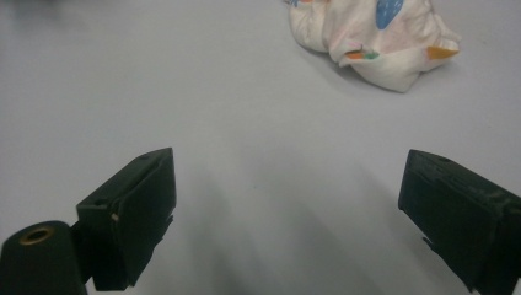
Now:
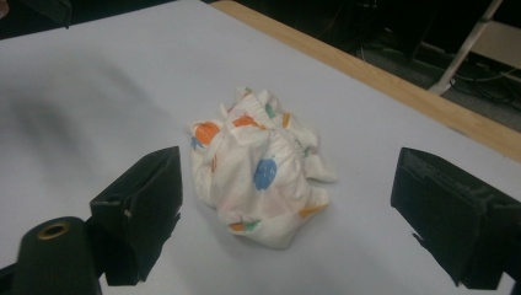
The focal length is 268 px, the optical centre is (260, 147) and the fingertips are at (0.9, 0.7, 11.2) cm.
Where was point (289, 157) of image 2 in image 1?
out of view
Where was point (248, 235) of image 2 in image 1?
[366, 64]
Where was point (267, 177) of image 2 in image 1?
[390, 11]
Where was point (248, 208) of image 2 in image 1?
[368, 40]
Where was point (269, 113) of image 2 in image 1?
out of view
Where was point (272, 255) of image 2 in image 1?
[387, 98]
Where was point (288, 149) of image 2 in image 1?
out of view
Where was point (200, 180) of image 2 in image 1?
[309, 18]
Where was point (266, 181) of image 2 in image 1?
[387, 17]
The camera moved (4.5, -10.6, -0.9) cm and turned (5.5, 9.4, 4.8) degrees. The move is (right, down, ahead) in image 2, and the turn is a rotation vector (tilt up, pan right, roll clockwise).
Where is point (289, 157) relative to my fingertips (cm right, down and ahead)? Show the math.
In image 1: out of view, so can't triangulate
Estimated depth: about 22.0 cm
Right of the camera = (x - centre x) * depth / focal length = (289 - 260) * 22.0 / 268 = 2.4 cm
Down from the camera = (y - centre y) * depth / focal length = (157 - 147) * 22.0 / 268 = 0.8 cm
Offset = (right, down, depth) - fingertips = (2.4, 0.8, 22.0) - (0.9, 0.7, 11.2) = (1.5, 0.1, 10.8) cm
Between the fingers? no
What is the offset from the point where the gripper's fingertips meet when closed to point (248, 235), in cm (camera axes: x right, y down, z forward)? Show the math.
In image 1: (366, 64)
Lens distortion: small
Corrected for the turn = (366, 64) rotated by (-5.5, -9.4, -4.8) degrees = (310, 88)
Parallax in y = 88 - 235 = -147 px
Pixels from centre = 88 - 147 = -59 px
Depth = (focal length * move down - pixels from centre * move ahead) / parallax = (268 * (-10.6) - (-59) * (-0.9)) / (-147) = (-2840.8 - 53.1) / (-147) = -2893.9 / (-147) = 19.7 cm
Right of the camera = (x - centre x) * depth / focal length = (248 - 260) * 19.7 / 268 = -0.9 cm
Down from the camera = (y - centre y) * depth / focal length = (235 - 147) * 19.7 / 268 = 6.5 cm
Offset = (right, down, depth) - fingertips = (-0.9, 6.5, 19.7) - (0.9, 0.7, 11.2) = (-1.8, 5.8, 8.5) cm
Between the fingers? no
